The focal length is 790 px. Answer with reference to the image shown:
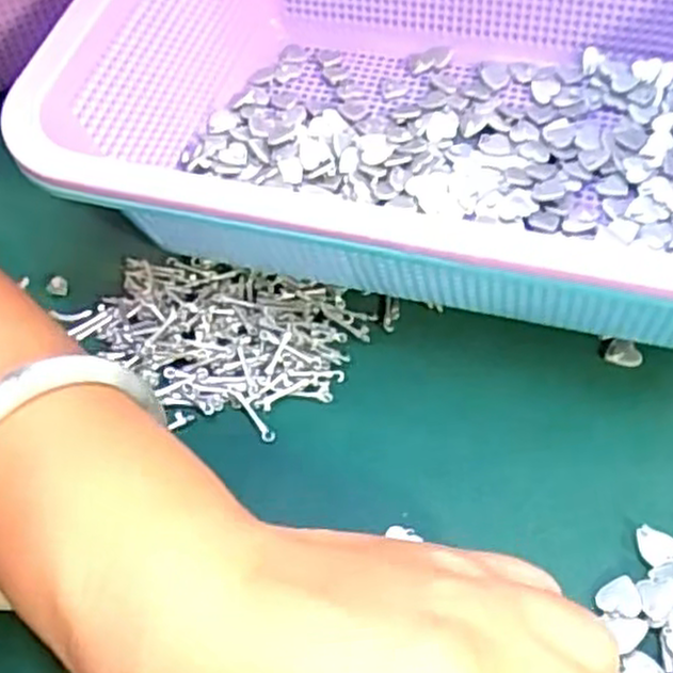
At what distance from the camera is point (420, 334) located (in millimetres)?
293

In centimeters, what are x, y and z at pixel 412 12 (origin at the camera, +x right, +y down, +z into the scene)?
(3.6, -15.2, 36.3)

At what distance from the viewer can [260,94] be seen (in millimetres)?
355

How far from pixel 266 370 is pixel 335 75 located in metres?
0.16

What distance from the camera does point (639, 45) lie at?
0.34 m

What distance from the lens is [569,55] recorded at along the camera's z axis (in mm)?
344

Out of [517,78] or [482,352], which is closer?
[482,352]

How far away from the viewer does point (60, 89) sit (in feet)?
0.90

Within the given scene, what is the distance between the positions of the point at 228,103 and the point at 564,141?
0.15 meters

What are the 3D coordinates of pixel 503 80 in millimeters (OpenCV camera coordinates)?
(74, -113, 342)

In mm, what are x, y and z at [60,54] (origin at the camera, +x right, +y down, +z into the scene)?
(-94, -96, 274)

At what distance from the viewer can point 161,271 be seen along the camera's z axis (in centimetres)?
31.9

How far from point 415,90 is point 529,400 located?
158mm

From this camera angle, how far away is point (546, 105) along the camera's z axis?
13.03 inches

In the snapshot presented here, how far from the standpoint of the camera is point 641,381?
274 millimetres

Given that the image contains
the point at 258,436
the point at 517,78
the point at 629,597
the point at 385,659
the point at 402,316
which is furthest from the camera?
the point at 517,78

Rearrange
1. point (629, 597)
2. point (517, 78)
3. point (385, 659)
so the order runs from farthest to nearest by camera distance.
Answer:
1. point (517, 78)
2. point (629, 597)
3. point (385, 659)

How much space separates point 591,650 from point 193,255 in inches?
7.91

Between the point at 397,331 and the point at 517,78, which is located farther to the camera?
the point at 517,78

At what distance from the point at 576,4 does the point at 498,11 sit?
3.4cm

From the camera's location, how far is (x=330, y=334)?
0.29 m

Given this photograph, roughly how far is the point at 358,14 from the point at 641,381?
224 millimetres

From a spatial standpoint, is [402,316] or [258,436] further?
[402,316]
